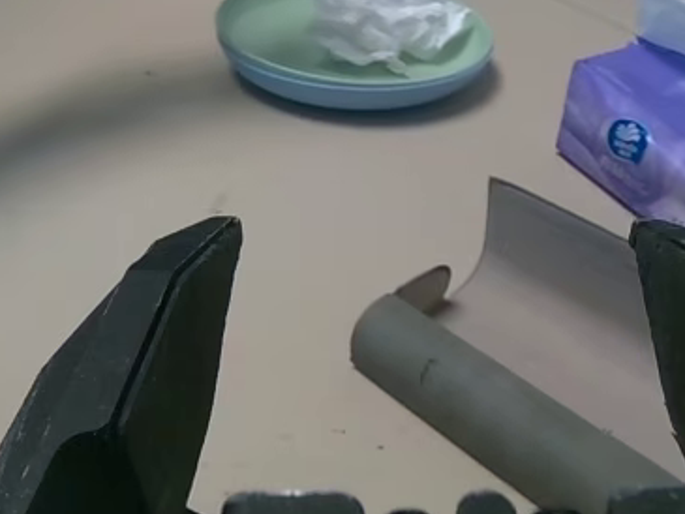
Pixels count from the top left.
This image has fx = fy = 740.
Along the viewing direction, how far away is point 571,293 in metres? Digits only.
Answer: 0.299
What's the range from the camera to point 304,269 in metres? Digits only.
Answer: 0.331
Point 252,141 and point 378,396: distance in metres? Digits only.
Answer: 0.195
Guess how far point 432,368 is from the lens. (Unit: metres) Digits only.
Answer: 0.261
Which is the more distant of point 378,396 and point 426,130?
Answer: point 426,130
Tell me how far into the scene point 278,0 sits, measured from the camera. (Unit: metres) Digits only.
Answer: 0.544
